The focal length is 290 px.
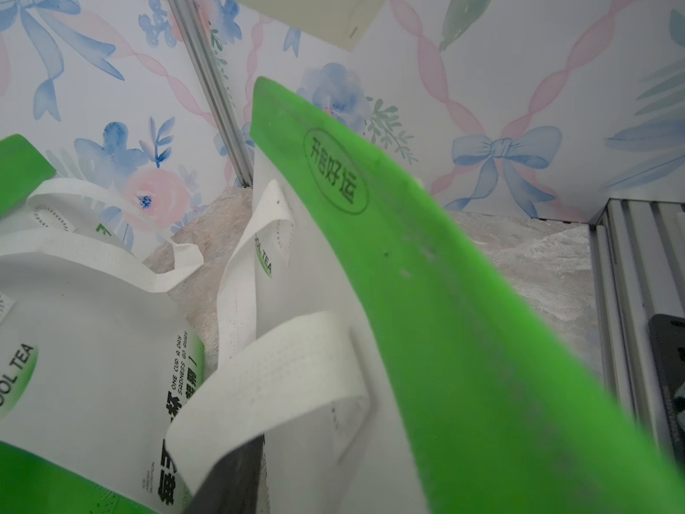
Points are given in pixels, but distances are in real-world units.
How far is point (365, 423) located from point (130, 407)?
19.7cm

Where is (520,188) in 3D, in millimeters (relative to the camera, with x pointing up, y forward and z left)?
(105, 506, -288)

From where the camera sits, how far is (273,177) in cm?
13.1

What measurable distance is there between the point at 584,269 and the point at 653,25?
0.823 ft

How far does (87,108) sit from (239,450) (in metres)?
0.608

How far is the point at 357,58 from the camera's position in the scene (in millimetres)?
479

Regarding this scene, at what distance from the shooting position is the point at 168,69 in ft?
1.781

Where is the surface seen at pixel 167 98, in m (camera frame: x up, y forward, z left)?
(0.299, 0.549, 0.354)

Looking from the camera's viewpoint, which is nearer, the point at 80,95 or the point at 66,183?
the point at 66,183

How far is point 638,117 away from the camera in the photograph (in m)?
0.400

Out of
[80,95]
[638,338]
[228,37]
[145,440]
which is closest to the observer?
[145,440]

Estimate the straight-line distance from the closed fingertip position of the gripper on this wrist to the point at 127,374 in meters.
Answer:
0.182

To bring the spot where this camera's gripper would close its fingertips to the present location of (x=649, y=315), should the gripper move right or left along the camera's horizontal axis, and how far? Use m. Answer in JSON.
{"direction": "right", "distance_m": 0.332}

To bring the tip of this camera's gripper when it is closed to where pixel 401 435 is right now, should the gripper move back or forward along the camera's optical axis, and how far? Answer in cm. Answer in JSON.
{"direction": "back", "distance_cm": 2.5}

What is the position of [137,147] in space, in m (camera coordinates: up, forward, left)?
(0.196, 0.515, 0.393)

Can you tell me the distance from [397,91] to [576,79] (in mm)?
226

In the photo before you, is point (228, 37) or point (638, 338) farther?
point (228, 37)

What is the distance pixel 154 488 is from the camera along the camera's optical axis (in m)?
0.187

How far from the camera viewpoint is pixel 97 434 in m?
0.151

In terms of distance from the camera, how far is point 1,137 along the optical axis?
14.04 inches

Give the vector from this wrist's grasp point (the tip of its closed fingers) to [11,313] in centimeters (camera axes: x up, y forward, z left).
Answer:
(2.5, 3.7, 16.2)

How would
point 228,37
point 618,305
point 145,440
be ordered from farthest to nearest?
point 228,37
point 618,305
point 145,440

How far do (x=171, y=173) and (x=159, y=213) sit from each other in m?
0.084

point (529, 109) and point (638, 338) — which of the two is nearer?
point (638, 338)

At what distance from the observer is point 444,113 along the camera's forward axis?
1.571 ft

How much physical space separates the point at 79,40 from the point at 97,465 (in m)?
0.577

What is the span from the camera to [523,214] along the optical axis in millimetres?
531
